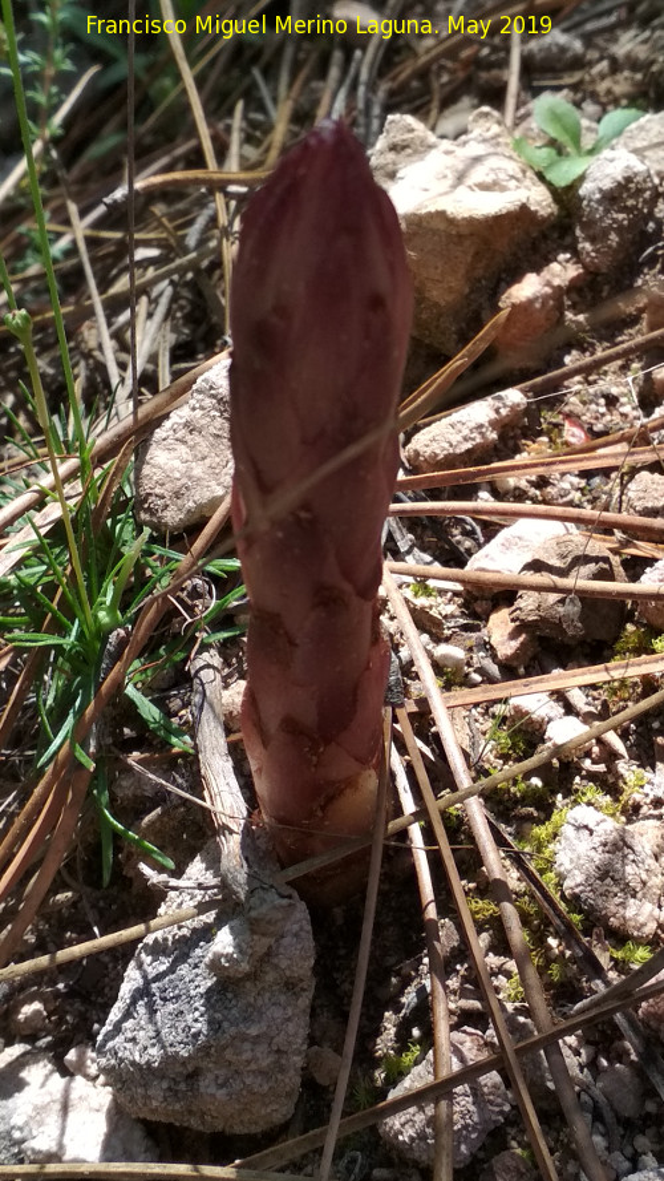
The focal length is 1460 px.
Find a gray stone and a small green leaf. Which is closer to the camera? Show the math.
Gray stone: pixel (217, 1008), depth ~ 18.4 cm
Small green leaf: pixel (158, 720), depth ~ 20.9 cm
Compare the depths: 18.4 < 20.9
Closer: gray stone
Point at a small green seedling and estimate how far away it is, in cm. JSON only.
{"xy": [569, 138], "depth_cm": 26.0}
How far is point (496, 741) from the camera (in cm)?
20.9
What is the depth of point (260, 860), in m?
0.190
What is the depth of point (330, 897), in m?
0.199
